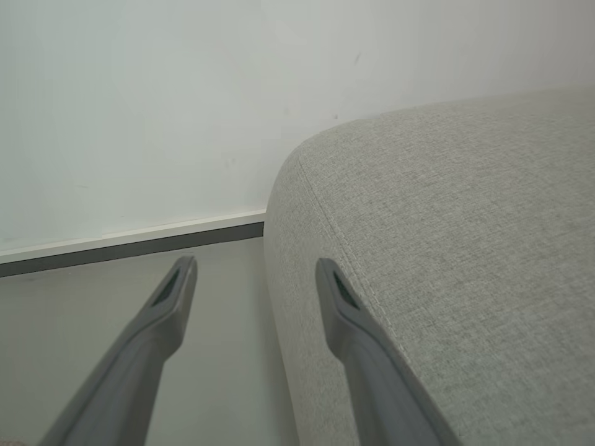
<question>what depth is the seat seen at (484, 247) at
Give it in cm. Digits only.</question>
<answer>17</answer>
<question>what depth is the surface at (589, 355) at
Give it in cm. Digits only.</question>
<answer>12</answer>
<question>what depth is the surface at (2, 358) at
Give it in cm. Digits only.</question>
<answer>44</answer>
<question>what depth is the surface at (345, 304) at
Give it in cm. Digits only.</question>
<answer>9</answer>
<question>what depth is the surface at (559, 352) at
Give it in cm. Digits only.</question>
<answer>12</answer>
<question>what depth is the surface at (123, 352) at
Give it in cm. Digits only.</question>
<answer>7</answer>
